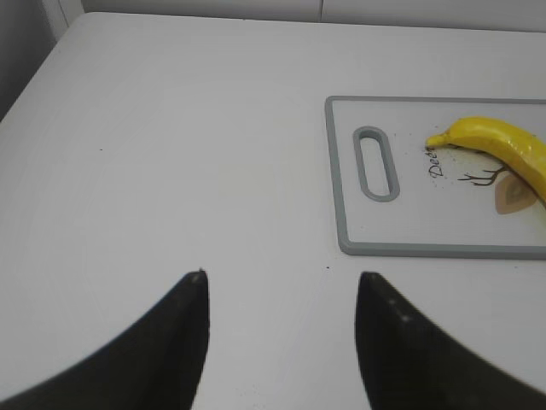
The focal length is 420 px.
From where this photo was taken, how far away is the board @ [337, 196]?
42.6 centimeters
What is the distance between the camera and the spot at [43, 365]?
32.4 centimeters
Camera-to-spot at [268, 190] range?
43.6 centimeters
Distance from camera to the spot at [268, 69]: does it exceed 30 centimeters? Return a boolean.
True
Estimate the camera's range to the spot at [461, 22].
66.0 centimeters
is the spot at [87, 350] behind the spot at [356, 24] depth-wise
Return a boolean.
False
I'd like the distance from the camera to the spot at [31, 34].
63.2 centimeters
